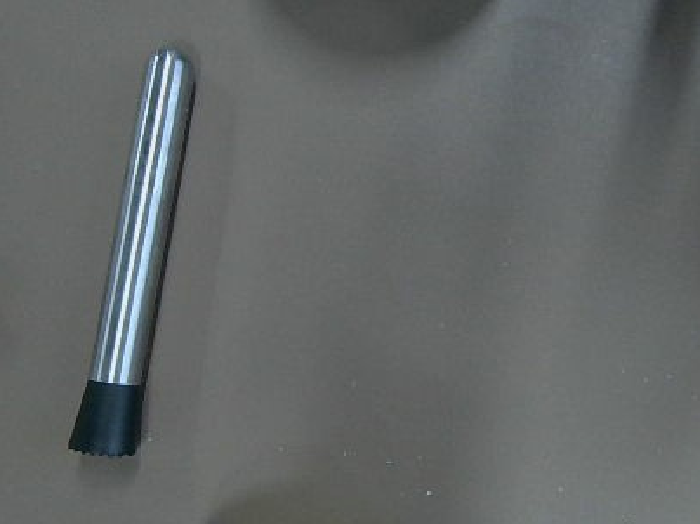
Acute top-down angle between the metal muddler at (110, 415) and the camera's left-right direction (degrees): 82 degrees
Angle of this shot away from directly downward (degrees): 13 degrees
